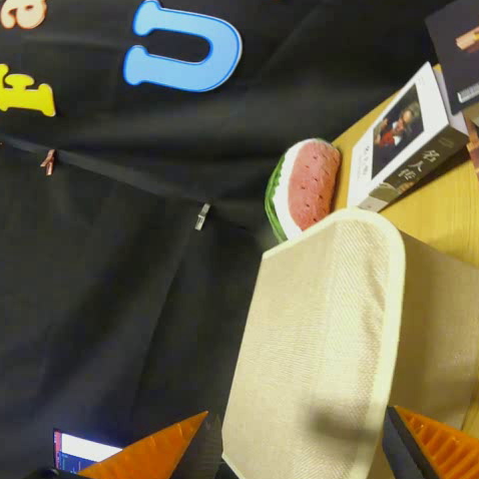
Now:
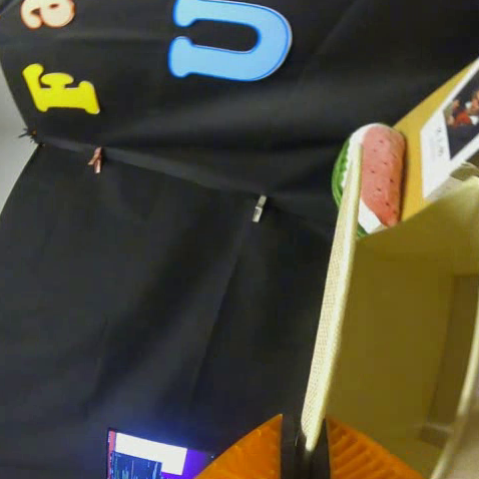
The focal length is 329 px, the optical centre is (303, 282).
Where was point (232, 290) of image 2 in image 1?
[172, 296]
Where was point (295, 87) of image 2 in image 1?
[242, 99]
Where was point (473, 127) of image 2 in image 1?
[394, 148]
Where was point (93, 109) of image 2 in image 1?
[50, 112]
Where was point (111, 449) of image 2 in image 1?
[58, 450]
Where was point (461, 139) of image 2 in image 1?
[383, 159]
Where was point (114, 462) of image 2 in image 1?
[62, 462]
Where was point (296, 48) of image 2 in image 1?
[244, 61]
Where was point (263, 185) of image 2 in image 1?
[206, 194]
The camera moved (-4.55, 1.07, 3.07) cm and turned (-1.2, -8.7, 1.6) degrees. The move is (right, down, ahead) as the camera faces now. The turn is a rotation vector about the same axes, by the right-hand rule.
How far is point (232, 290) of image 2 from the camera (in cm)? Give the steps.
Match in image 1: (172, 296)
Lens distortion: too large to triangulate
Depth by eye ≈ 110.0 cm
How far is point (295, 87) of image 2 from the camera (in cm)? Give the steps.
Match in image 1: (242, 99)
Lens distortion: too large to triangulate
Depth by eye ≈ 66.8 cm
